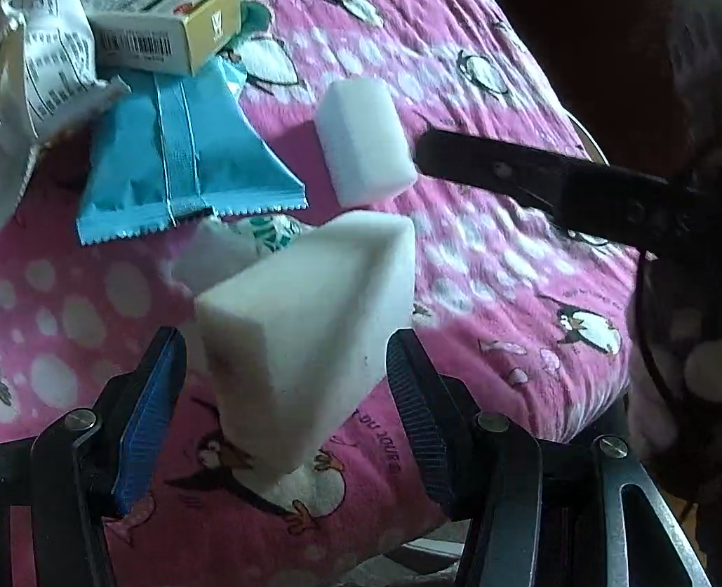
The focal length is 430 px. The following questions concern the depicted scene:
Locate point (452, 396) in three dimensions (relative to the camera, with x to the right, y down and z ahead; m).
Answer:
(0.021, 0.023, 0.094)

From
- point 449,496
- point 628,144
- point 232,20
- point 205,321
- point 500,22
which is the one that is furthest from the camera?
point 628,144

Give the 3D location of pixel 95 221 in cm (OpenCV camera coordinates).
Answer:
(-9.0, -2.3, 12.7)

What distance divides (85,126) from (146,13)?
0.216 ft

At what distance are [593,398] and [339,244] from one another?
0.533 ft

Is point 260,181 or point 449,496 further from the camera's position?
point 260,181

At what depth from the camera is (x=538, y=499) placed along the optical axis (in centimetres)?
6.3

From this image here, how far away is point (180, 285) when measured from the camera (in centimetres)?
17.0

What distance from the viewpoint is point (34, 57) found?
0.107 m

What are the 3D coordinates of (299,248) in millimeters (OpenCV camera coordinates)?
(-19, -14, 137)

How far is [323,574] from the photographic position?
122mm

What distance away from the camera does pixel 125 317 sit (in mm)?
156

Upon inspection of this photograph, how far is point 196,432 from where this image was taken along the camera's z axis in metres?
0.137

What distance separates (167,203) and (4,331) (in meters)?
0.088

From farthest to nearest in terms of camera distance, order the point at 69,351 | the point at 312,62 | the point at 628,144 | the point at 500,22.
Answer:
the point at 628,144 > the point at 500,22 > the point at 312,62 > the point at 69,351

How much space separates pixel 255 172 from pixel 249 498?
0.382 feet

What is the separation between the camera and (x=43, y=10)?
0.356ft

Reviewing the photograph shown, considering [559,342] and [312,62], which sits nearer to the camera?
[559,342]

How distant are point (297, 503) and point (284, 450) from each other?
20 mm

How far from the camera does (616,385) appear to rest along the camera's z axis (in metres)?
0.215

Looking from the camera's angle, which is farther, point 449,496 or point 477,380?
point 477,380

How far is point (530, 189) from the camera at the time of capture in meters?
0.131

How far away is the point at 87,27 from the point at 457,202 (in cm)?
22.0
